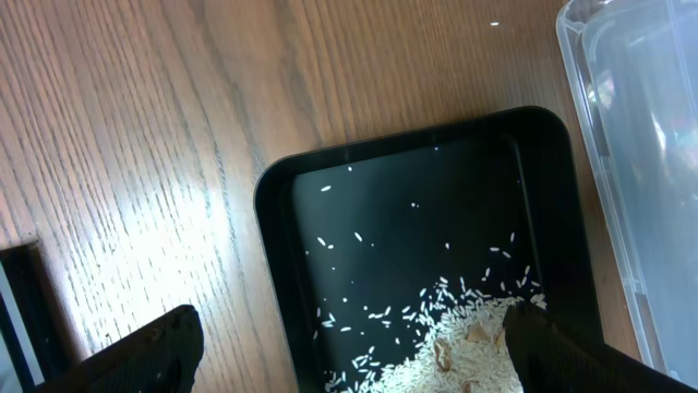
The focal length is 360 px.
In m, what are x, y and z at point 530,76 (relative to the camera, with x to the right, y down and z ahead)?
(0.126, -0.085, 0.249)

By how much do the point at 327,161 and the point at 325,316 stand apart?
4.14 inches

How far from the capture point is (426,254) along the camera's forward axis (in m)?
0.244

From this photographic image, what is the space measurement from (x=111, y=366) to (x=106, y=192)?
0.669 ft

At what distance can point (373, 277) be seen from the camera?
24.2 cm

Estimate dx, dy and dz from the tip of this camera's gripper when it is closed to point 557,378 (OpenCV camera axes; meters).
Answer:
(0.044, 0.004, -0.022)

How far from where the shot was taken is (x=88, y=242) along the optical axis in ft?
0.750

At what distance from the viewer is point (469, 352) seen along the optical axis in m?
0.248

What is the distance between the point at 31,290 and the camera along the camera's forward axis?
221 millimetres

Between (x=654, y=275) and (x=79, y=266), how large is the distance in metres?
0.406

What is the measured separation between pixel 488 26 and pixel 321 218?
0.576 ft

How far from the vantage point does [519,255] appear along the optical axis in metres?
0.251

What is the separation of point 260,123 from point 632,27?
26.8 centimetres

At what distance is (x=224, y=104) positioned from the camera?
231 millimetres

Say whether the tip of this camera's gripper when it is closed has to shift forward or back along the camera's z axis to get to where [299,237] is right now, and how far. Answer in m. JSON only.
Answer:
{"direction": "forward", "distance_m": 0.141}

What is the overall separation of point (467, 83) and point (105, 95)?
23.9cm

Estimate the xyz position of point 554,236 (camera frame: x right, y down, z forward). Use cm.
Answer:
(13.5, 2.6, 23.5)

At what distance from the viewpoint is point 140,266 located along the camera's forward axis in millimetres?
232

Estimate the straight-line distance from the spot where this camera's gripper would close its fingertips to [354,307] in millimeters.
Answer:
153

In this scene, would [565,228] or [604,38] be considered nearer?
[565,228]

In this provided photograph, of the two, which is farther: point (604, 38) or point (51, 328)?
point (604, 38)

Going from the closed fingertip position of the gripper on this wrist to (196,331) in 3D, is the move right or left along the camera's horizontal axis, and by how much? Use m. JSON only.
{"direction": "left", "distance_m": 0.041}

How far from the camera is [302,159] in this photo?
7.98 inches

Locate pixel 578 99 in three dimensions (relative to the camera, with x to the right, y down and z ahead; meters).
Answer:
(0.162, -0.070, 0.251)

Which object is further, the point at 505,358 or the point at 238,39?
the point at 505,358
